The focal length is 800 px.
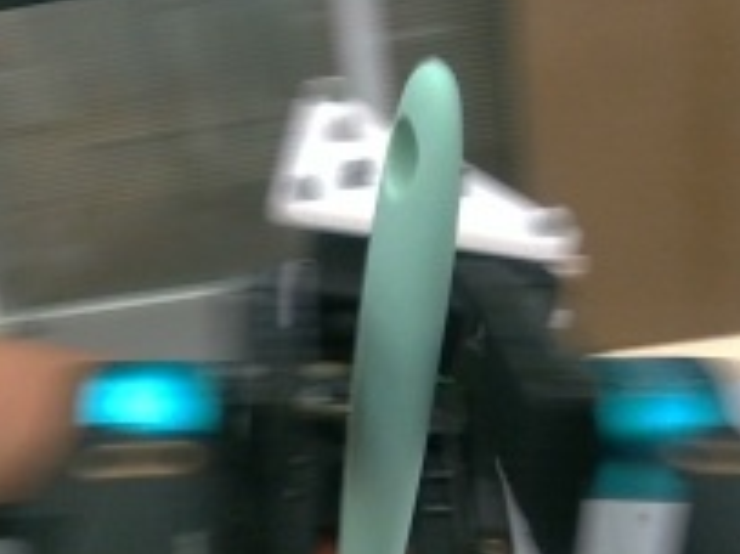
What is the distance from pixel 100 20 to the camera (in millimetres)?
2362

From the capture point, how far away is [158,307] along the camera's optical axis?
8.633ft

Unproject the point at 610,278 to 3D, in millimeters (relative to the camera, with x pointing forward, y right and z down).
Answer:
(1881, 550, 6)

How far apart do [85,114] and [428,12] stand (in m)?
1.096

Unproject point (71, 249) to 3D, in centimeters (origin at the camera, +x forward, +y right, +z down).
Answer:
(258.4, -100.3, -9.2)

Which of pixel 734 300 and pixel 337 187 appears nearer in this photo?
pixel 337 187

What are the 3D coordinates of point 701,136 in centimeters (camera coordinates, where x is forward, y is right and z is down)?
(176.6, 70.4, -29.9)

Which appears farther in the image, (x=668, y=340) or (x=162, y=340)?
(x=162, y=340)

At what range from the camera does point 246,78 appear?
2.435 m

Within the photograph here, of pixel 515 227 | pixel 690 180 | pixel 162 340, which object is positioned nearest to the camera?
pixel 515 227

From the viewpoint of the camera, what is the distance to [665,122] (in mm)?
1761

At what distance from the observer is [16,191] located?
251.2 centimetres

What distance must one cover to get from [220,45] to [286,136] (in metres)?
0.338

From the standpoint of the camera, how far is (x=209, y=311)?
8.324 feet

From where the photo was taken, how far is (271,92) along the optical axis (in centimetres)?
245.1

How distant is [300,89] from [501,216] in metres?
2.344

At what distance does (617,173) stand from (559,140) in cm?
14.7

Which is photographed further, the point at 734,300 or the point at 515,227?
the point at 734,300

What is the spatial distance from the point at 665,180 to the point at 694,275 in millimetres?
235

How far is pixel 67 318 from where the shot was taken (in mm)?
2653

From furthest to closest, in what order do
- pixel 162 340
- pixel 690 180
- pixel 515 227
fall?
pixel 162 340
pixel 690 180
pixel 515 227

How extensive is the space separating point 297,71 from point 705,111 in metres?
1.191

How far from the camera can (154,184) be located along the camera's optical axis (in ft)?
8.282
